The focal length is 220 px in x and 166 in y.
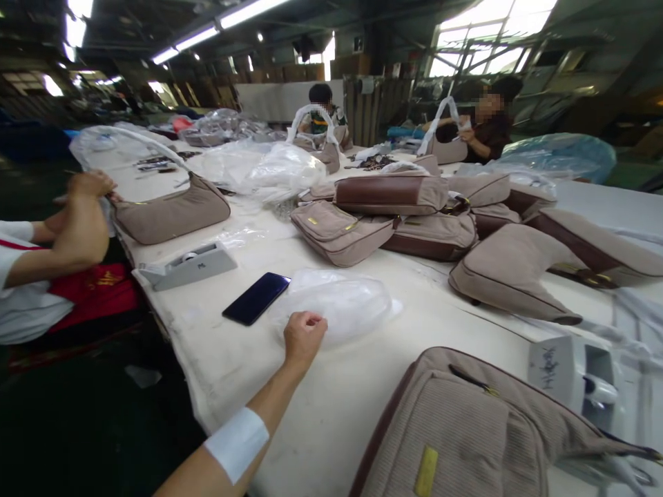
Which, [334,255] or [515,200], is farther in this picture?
[515,200]

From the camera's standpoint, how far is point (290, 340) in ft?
1.204

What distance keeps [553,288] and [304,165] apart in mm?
936

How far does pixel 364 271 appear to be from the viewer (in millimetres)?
584

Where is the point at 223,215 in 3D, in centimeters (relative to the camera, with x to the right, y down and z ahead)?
(-42.5, -17.1, 85.3)

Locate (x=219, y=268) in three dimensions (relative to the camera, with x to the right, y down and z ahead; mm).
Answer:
(-319, 73, 620)

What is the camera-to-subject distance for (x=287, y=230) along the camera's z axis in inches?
30.79

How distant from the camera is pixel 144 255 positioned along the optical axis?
748 millimetres

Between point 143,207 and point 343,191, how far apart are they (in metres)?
0.655

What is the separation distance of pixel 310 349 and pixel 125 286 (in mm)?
811

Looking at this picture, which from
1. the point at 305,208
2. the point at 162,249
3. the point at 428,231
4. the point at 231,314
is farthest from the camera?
the point at 162,249

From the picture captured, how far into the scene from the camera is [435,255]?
603 millimetres

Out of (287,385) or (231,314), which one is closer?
(287,385)

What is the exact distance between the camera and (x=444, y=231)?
1.864ft

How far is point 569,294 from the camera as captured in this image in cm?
54.8

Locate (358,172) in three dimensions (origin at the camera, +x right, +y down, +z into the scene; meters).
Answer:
(0.162, -0.603, 1.281)

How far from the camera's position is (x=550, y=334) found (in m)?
0.441

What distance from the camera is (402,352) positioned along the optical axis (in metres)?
0.418

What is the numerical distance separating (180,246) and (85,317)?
0.362m

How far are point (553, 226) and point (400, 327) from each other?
2.042 ft

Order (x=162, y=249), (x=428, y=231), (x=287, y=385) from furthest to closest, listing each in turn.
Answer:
(x=162, y=249), (x=428, y=231), (x=287, y=385)

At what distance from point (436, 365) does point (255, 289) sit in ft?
1.481

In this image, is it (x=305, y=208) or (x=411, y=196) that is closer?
(x=411, y=196)
